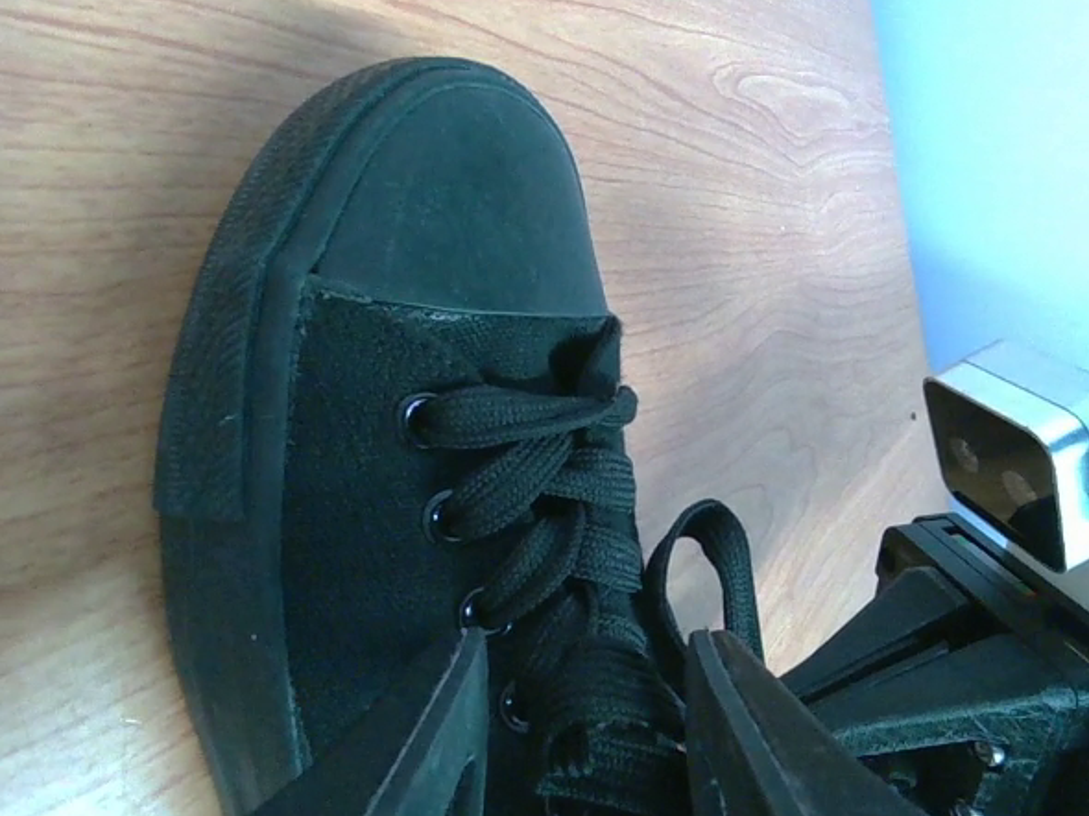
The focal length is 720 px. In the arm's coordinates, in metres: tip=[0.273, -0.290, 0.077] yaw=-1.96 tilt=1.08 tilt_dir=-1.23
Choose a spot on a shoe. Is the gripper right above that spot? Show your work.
Shoe: pixel (395, 468)
Going straight down, the gripper lands at: (297, 640)
Gap right in the picture ≈ -0.009 m (measured in the arm's xy plane; from this camera angle, the point appears right of the landing spot)
Gap up in the picture ≈ 0.029 m
Picture right, in the arm's axes = (cos(yaw), sin(yaw)) = (cos(-1.96), sin(-1.96)) = (-0.379, -0.925)
Picture up, in the arm's axes = (-sin(yaw), cos(yaw)) = (0.925, -0.379)
Move = gap right · picture right + gap up · picture up = -0.009 · (-0.379, -0.925) + 0.029 · (0.925, -0.379) = (0.030, -0.003) m
Target = tip + move = (0.273, -0.290) + (0.030, -0.003) = (0.303, -0.293) m
Distance to move = √(0.030² + (-0.003)²) = 0.030 m
Lined up (within 0.02 m)? 0.030 ≥ 0.02, so no
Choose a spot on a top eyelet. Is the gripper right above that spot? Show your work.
Top eyelet: pixel (416, 401)
Going straight down, the gripper lands at: (297, 640)
Gap right in the picture ≈ -0.007 m (measured in the arm's xy plane; from this camera angle, the point appears right of the landing spot)
Gap up in the picture ≈ 0.039 m
Picture right, in the arm's axes = (cos(yaw), sin(yaw)) = (cos(-1.96), sin(-1.96)) = (-0.379, -0.925)
Picture up, in the arm's axes = (-sin(yaw), cos(yaw)) = (0.925, -0.379)
Move = gap right · picture right + gap up · picture up = -0.007 · (-0.379, -0.925) + 0.039 · (0.925, -0.379) = (0.039, -0.008) m
Target = tip + move = (0.273, -0.290) + (0.039, -0.008) = (0.312, -0.298) m
Distance to move = √(0.039² + (-0.008)²) = 0.040 m
Lined up (within 0.02 m)? 0.040 ≥ 0.02, so no
